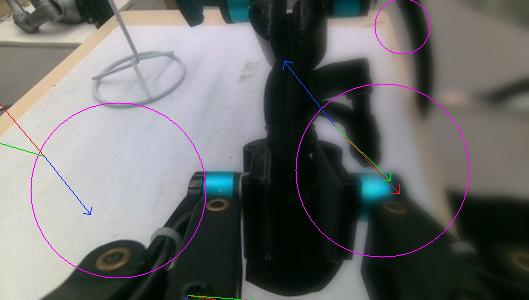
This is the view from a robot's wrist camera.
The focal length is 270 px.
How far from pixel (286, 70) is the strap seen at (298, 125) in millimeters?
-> 17 mm
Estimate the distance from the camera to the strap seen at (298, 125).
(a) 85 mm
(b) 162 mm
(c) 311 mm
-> a
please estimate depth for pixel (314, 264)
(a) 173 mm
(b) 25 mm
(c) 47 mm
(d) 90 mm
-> d
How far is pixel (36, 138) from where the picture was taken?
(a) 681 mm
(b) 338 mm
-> b
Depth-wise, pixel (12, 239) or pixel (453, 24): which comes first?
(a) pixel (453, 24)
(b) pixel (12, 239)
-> b
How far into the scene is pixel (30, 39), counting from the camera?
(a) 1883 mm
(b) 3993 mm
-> a
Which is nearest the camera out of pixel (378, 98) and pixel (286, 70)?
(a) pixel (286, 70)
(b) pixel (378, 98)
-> a
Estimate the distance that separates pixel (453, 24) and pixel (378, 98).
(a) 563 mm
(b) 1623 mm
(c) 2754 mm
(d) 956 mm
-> b
